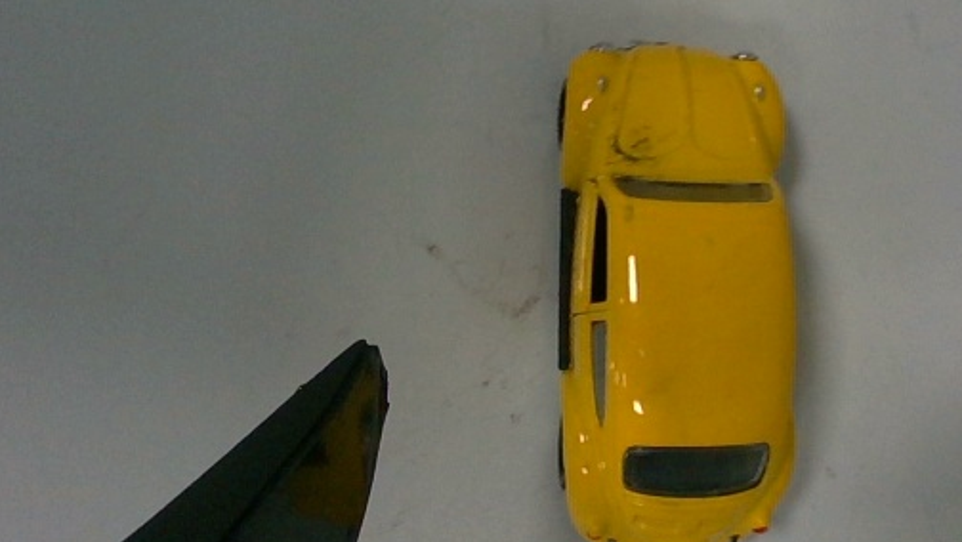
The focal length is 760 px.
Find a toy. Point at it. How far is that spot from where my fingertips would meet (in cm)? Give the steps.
Where the fingertips would meet: at (655, 347), depth: about 10.0 cm
Toy: at (678, 271), depth: about 13.5 cm
Forward = object depth - fingertip depth = 13.5 - 10.0 = 3.5 cm
Right of the fingertips: about 0.7 cm
Down from the fingertips: about -0.6 cm
Total distance = sqrt(forward^2 + right^2 + down^2) = sqrt(3.5^2 + 0.7^2 + (-0.6)^2) = 3.6 cm
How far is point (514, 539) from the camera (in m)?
0.151
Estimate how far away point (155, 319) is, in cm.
15.1
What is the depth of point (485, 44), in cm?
17.4
